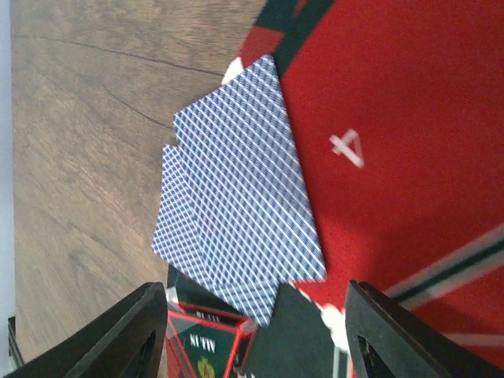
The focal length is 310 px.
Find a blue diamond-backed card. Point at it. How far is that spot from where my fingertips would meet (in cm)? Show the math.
Where the fingertips would meet: pixel (255, 299), depth ~ 9.5 cm
Blue diamond-backed card: pixel (250, 205), depth ~ 12.7 cm
Ahead = object depth - fingertip depth = 12.7 - 9.5 = 3.2 cm
Right of the fingertips ~ -0.1 cm
Down from the fingertips ~ -2.8 cm
Distance = sqrt(ahead**2 + right**2 + down**2) = sqrt(3.2**2 + (-0.1)**2 + (-2.8)**2) = 4.3 cm
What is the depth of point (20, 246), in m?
0.415
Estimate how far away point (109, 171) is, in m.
0.221
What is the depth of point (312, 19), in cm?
10.4
